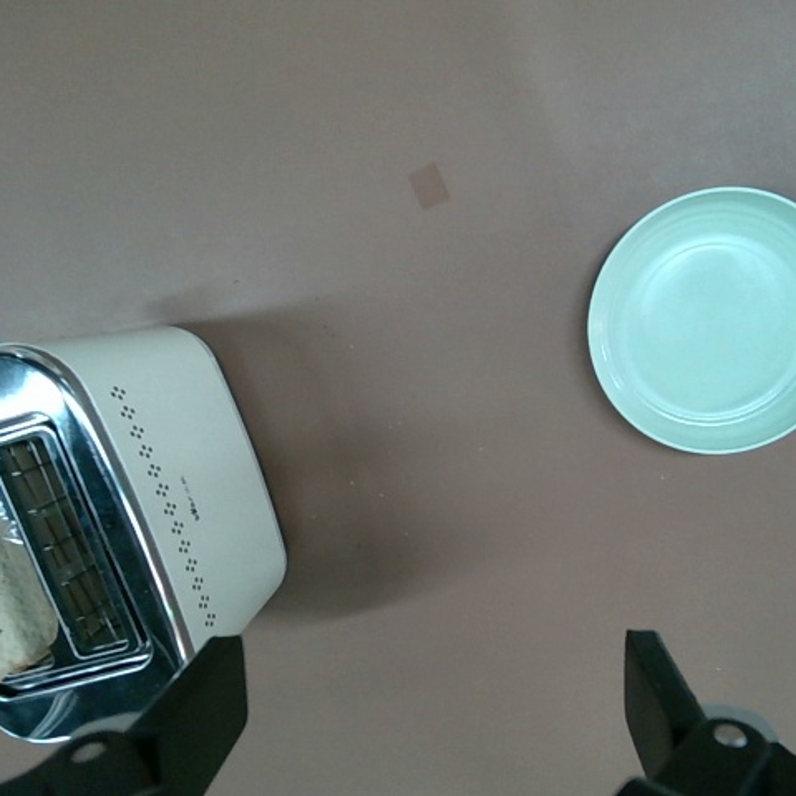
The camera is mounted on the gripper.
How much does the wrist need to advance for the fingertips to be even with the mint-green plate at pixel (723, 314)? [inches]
13 in
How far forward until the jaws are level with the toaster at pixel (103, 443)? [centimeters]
21 cm
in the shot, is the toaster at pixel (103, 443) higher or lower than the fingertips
Higher
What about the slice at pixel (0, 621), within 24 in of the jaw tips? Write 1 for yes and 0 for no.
1
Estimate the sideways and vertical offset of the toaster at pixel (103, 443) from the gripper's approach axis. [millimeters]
Left by 208 mm, up by 22 mm
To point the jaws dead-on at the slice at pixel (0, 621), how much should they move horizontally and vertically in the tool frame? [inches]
Left by 11 in, down by 3 in
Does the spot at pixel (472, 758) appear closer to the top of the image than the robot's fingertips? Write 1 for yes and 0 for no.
0
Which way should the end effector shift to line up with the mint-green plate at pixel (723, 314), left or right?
Right
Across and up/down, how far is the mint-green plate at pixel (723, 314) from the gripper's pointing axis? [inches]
Right by 8 in, up by 4 in
